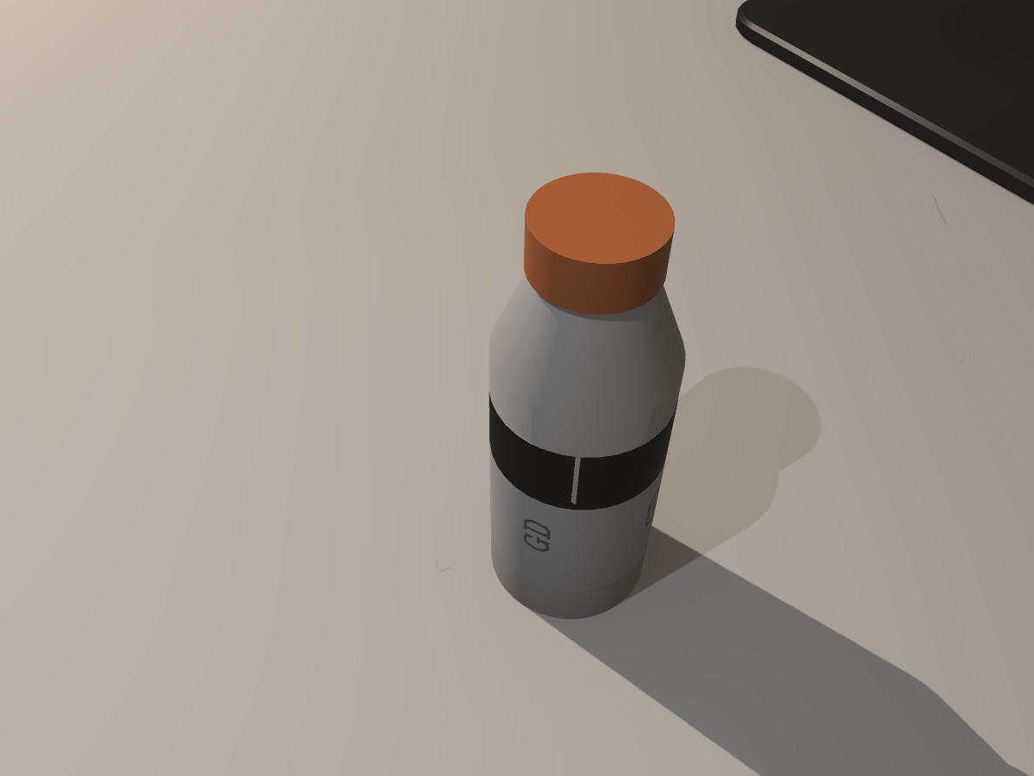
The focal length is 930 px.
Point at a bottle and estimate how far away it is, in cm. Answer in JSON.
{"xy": [582, 395], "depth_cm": 19.4}
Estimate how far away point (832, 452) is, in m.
0.301
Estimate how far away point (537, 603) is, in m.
0.257
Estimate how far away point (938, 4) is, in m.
0.501
